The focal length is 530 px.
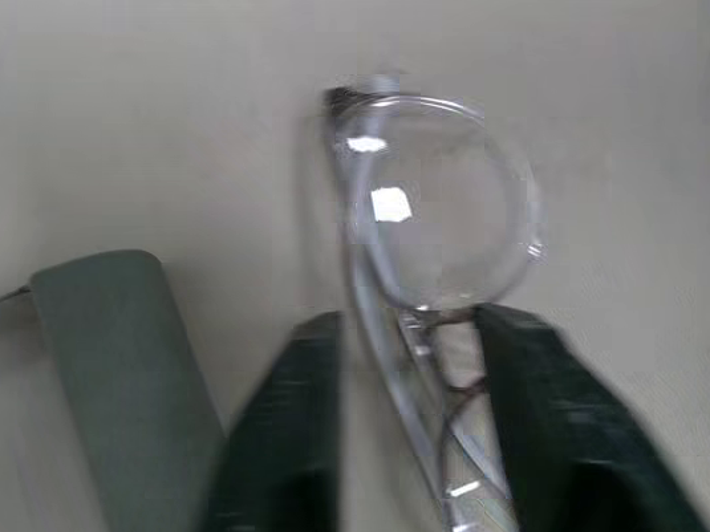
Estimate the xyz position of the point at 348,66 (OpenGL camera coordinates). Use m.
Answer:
(-0.002, 0.049, -0.128)

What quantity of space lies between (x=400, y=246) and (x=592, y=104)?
0.059 m

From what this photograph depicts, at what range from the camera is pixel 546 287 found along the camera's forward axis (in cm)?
12.0

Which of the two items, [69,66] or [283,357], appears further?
[69,66]

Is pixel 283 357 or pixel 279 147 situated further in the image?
pixel 279 147

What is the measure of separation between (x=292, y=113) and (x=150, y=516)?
9.5cm

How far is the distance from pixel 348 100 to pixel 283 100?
1.6 centimetres

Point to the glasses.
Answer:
[438, 206]

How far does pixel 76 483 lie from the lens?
11.7cm

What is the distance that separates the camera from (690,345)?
0.391 ft

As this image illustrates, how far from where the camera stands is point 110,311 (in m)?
0.105

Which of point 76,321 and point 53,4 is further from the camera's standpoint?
point 53,4

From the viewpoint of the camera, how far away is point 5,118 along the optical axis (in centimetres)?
13.3

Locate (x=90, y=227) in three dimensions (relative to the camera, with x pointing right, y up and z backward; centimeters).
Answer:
(-6.4, 0.9, -12.6)

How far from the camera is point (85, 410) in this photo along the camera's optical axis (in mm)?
105

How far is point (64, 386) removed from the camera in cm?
10.2

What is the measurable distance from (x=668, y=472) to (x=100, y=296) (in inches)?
3.98

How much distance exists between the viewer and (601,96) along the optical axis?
126 mm
